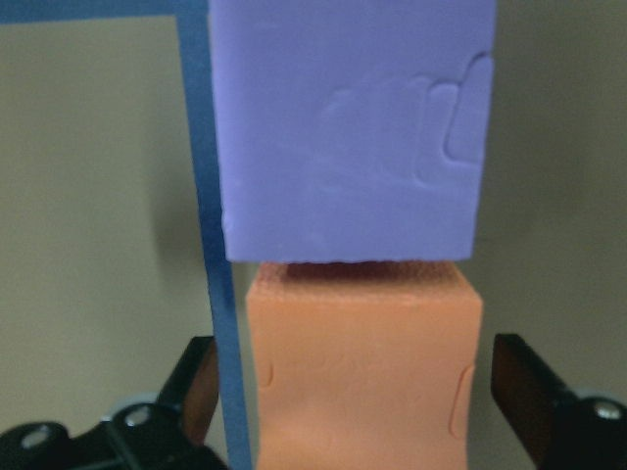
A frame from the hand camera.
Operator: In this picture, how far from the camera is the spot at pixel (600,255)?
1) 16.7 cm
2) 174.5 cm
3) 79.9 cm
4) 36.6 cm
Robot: 1) 16.7 cm
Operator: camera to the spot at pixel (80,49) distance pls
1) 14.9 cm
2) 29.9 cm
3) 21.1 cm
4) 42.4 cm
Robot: 1) 14.9 cm
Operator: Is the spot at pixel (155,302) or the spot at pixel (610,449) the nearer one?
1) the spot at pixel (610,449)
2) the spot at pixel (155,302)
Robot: 1) the spot at pixel (610,449)
